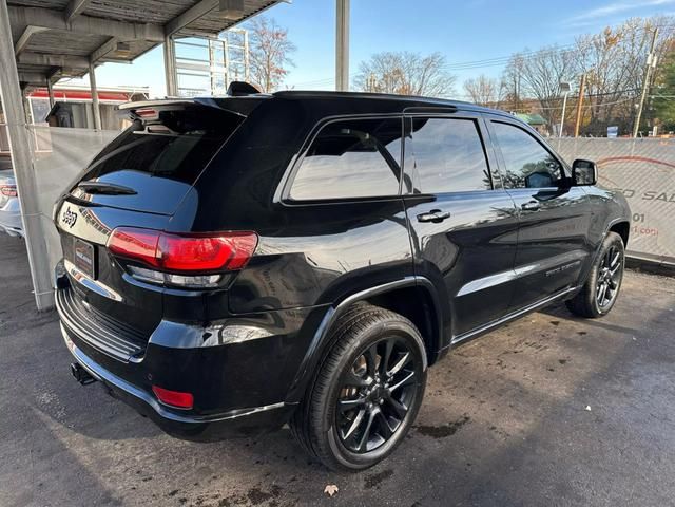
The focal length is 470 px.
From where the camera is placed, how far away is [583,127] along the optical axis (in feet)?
166

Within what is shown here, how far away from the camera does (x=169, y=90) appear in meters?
11.9

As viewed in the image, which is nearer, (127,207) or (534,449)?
(127,207)

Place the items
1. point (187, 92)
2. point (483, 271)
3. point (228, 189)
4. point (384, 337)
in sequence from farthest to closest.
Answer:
point (187, 92) → point (483, 271) → point (384, 337) → point (228, 189)

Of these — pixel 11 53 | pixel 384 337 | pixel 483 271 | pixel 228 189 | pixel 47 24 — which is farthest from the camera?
pixel 47 24

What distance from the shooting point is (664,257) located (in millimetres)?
6238

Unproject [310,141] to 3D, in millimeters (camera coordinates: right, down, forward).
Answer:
(-121, -507, 2115)

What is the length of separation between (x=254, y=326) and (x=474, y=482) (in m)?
1.42

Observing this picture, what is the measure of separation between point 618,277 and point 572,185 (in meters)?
1.57

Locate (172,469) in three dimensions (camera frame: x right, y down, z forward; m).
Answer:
(-0.86, 1.12, 2.44)

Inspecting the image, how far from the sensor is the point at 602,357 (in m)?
3.74

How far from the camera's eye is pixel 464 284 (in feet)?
9.18

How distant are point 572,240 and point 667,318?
171 centimetres

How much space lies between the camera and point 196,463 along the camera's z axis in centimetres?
249

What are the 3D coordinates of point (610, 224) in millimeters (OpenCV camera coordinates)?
(2477, -264, 4258)

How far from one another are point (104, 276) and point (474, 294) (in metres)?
2.05

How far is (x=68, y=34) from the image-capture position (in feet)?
39.8

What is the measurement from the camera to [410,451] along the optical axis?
260 centimetres

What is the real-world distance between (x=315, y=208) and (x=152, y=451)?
1.67 metres

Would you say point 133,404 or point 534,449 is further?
point 534,449

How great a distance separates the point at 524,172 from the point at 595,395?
1.61 meters

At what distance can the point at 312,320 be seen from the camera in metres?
2.01
